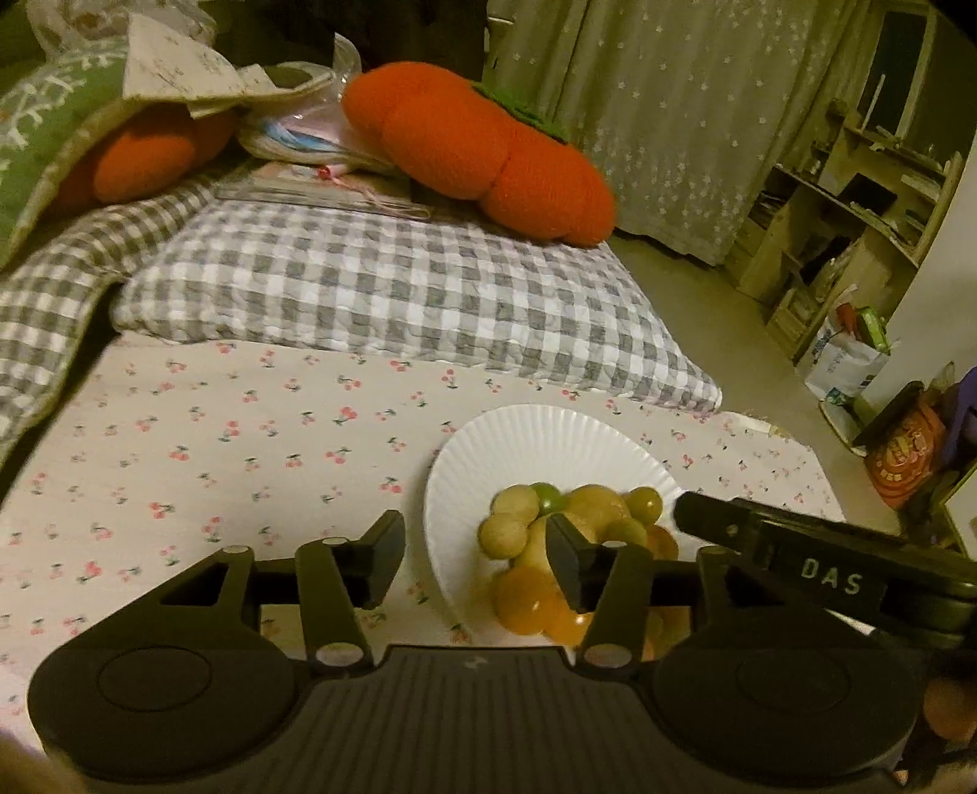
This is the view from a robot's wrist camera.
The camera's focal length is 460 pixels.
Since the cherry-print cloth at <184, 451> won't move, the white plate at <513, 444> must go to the left in the image to meet it.
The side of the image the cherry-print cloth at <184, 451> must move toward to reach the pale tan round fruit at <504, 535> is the right.
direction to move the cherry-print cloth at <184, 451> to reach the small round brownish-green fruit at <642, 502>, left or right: right
